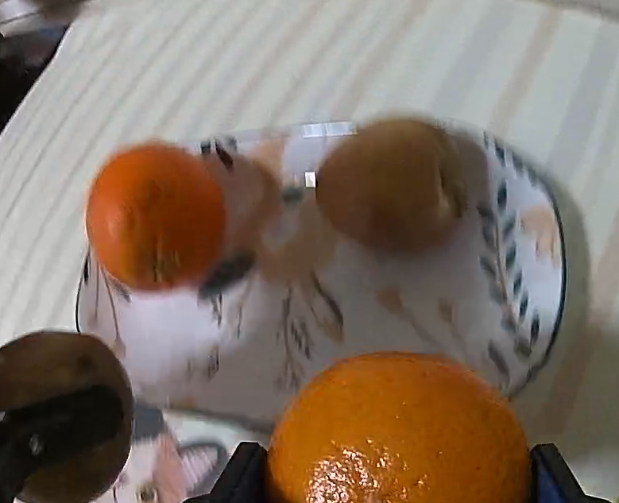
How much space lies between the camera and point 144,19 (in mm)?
466

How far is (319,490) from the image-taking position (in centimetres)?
9.1

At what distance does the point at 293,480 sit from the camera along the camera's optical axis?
95 mm

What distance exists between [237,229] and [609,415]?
218 mm

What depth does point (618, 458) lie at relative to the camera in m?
0.169

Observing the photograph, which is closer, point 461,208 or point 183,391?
point 461,208

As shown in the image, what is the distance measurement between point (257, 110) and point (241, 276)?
4.97 inches

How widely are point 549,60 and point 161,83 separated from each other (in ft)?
0.991

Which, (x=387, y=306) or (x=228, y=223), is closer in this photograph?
(x=387, y=306)

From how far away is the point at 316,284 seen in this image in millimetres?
251

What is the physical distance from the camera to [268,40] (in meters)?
0.363

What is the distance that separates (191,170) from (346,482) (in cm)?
18.8

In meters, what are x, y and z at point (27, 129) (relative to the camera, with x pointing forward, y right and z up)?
(0.478, -0.321, 0.145)

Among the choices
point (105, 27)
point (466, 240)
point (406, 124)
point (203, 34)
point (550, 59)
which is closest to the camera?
point (406, 124)

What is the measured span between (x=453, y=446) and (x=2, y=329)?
40.5 centimetres

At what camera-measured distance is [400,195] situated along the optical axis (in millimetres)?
190

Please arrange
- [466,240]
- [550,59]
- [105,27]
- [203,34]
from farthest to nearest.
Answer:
[105,27], [203,34], [550,59], [466,240]

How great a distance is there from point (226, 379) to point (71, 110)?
0.354m

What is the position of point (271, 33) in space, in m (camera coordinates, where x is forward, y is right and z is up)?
(0.366, -0.036, 0.174)

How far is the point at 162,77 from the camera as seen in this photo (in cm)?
39.9

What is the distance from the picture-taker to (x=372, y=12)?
33.6 cm

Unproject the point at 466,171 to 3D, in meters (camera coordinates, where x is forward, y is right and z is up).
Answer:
(0.234, 0.077, 0.041)

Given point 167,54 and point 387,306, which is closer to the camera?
point 387,306
